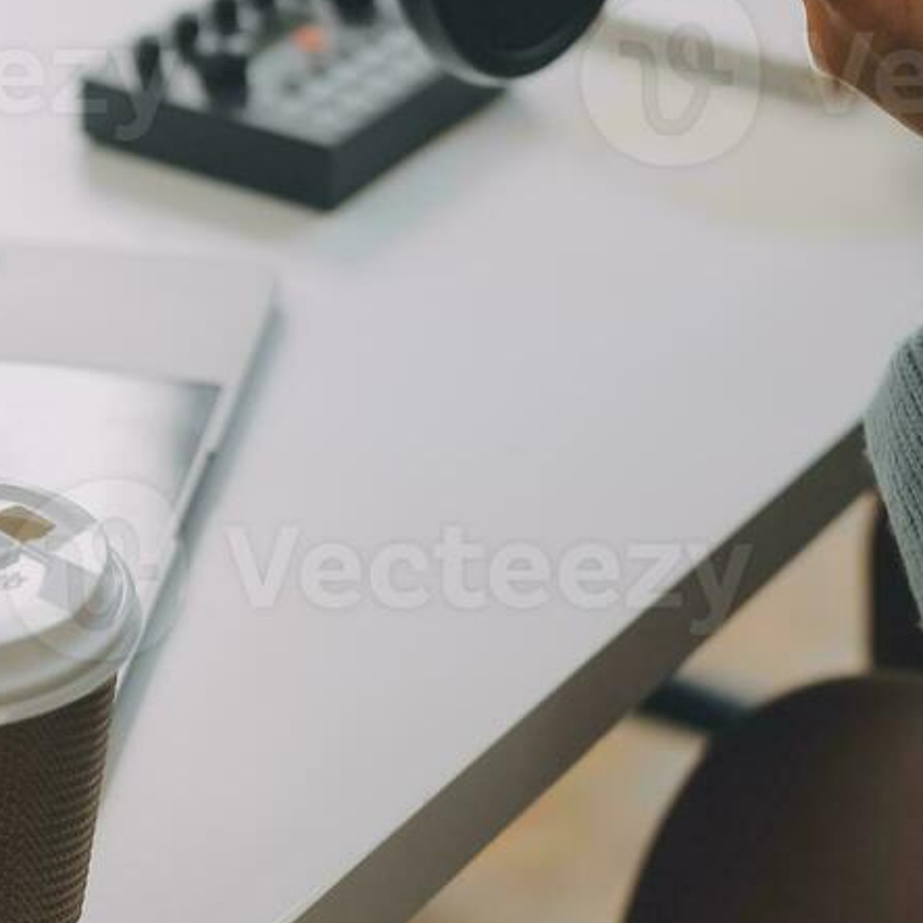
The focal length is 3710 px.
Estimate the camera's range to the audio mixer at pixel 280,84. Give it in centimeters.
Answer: Somewhere near 123.3 cm.
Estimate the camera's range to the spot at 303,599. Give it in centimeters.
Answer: Somewhere near 102.0 cm.
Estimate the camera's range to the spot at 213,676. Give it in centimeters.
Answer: Somewhere near 99.1 cm.
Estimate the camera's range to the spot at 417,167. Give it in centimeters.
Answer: Somewhere near 123.4 cm.
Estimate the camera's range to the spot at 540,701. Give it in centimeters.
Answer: Somewhere near 99.1 cm.
